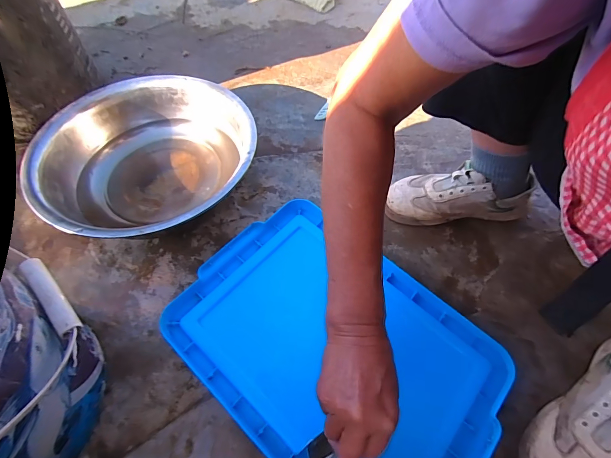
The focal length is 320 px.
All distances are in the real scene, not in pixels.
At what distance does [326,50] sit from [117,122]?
1.699 ft

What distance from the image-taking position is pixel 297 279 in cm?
51.0

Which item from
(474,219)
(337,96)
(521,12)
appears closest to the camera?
(521,12)

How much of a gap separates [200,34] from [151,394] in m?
0.837

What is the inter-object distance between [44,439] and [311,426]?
274 mm

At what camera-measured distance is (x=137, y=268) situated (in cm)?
50.6

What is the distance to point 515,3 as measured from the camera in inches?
6.91

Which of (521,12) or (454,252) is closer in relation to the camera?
(521,12)

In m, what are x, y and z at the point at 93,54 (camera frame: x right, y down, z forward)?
(-0.513, -0.423, 0.775)

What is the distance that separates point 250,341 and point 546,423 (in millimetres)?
384

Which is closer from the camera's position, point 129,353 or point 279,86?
point 129,353

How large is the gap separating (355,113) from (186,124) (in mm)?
473

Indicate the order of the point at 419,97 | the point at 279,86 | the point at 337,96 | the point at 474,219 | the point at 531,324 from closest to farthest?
the point at 419,97 → the point at 337,96 → the point at 531,324 → the point at 474,219 → the point at 279,86

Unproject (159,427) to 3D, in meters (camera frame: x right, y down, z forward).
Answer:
(-0.181, 0.246, 0.397)

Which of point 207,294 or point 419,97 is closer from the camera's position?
point 419,97

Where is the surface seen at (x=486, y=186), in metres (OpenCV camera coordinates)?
(0.274, -0.064, 0.484)

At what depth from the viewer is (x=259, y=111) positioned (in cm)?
69.2

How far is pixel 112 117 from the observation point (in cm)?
60.5

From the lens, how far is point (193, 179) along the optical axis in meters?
0.586

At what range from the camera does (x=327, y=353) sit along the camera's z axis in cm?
30.6

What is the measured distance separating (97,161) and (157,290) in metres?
0.274

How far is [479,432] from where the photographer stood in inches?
15.34

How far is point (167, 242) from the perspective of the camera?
0.528m
